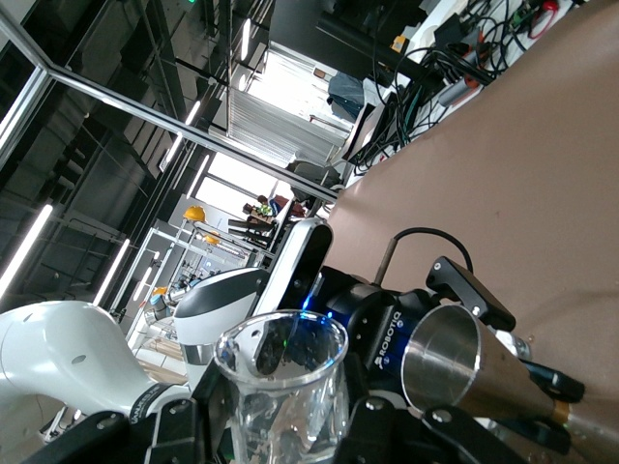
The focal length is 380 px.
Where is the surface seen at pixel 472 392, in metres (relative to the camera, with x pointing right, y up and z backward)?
(0.069, -0.069, -0.161)

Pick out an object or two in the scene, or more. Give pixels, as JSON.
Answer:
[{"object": "jigger", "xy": [465, 374]}, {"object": "beaker", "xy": [282, 387]}]

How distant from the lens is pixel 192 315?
1.161 ft

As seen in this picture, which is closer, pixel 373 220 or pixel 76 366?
pixel 76 366

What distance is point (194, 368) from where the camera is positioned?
36.1cm

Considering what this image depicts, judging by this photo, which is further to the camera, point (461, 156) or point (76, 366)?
point (461, 156)

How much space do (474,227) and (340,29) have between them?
2.057 ft

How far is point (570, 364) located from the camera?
286 millimetres

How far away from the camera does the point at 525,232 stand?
396 millimetres

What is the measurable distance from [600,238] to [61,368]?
55.0 centimetres

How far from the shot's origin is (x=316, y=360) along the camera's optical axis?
0.165m

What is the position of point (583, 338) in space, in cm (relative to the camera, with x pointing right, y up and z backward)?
(20.9, -8.1, -28.5)

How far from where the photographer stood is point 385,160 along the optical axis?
3.405 ft

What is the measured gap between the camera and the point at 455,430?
0.100m

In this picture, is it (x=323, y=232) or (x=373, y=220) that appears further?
(x=373, y=220)

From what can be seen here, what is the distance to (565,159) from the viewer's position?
385 mm

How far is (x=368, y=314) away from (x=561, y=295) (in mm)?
178

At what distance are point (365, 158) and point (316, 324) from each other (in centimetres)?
111.2
